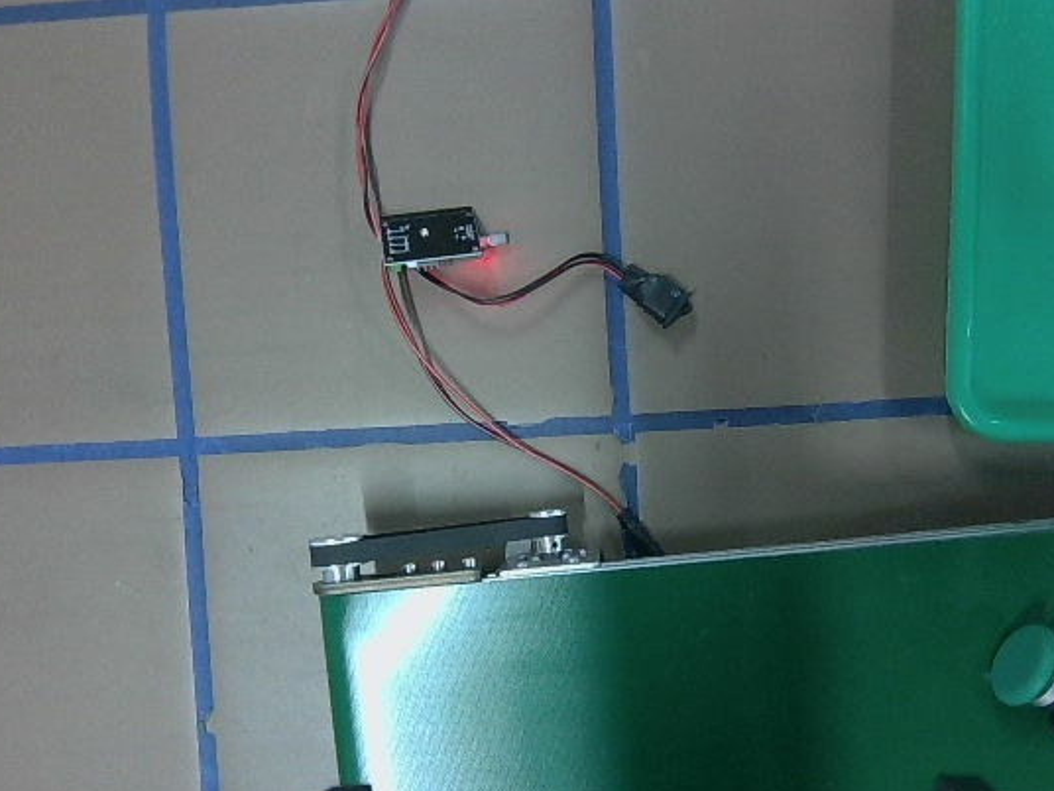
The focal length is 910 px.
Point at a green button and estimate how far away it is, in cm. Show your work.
Position in the image: (1027, 662)
Edge pixels: (1025, 626), (1025, 703)
Apparent size = 703 - 626 = 77 px
Actual size ≈ 3.4 cm
Depth = focal length × actual size / apparent size = 910 × 3.4 / 77 = 40.2 cm
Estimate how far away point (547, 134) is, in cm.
49.1
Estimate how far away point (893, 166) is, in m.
0.487
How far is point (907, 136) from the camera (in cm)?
48.6
